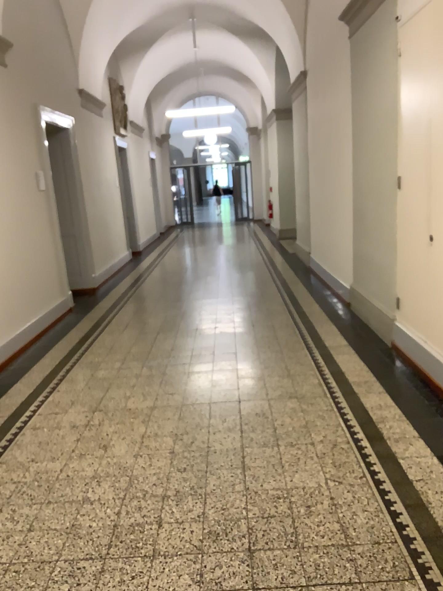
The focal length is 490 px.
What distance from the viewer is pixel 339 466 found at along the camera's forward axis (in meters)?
2.57

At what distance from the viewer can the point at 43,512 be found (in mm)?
2369

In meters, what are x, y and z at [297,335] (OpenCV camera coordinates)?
(0.72, 0.39, 4.73)

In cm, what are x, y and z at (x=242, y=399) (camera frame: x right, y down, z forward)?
(14, 73, 344)

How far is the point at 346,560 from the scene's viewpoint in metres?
1.95

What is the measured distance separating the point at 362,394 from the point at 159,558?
1845 mm

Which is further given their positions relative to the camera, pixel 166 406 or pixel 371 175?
pixel 371 175

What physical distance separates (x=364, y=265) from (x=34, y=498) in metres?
3.66

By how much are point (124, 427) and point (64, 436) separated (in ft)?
1.21

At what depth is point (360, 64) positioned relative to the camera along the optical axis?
14.7ft

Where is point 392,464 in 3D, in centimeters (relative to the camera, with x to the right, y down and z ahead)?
(88, 88, 256)

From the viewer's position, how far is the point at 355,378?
3.64 m

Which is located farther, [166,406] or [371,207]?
[371,207]

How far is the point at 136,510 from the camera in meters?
2.34

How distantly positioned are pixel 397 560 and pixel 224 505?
783 millimetres

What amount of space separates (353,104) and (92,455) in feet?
13.0

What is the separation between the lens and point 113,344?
484 cm

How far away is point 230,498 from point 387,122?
3.17 metres

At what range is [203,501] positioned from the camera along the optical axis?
237 centimetres

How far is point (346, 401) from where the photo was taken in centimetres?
330
